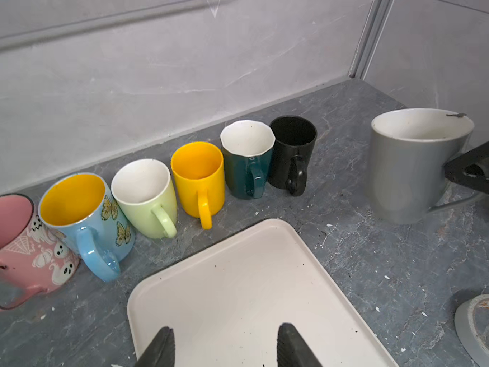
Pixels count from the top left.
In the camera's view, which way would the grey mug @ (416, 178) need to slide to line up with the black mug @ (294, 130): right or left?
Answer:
left
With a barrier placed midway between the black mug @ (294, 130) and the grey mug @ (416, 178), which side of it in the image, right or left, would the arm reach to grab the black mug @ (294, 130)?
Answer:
left
